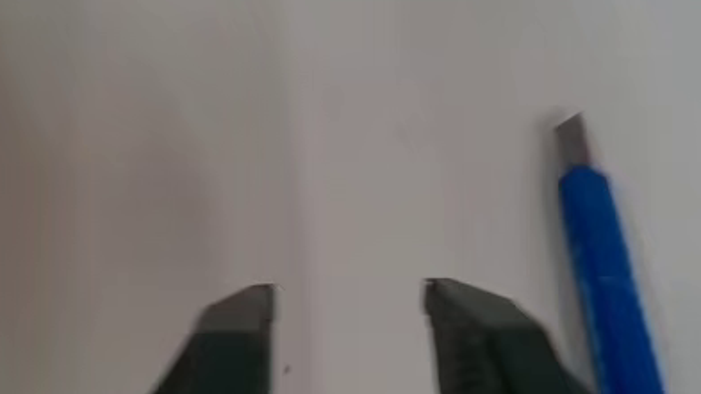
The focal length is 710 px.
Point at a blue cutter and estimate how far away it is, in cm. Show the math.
Location: (616, 311)
Edge pixels: (583, 326), (645, 310)
Apparent span = √((645 - 583)² + (326 - 310)²) = 64 px
Physical span ≈ 1.5 cm
Depth = focal length · physical span / apparent span = 710 · 1.5 / 64 = 16.6 cm
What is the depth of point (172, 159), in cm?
17.3
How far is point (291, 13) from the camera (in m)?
0.191
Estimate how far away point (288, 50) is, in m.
0.187
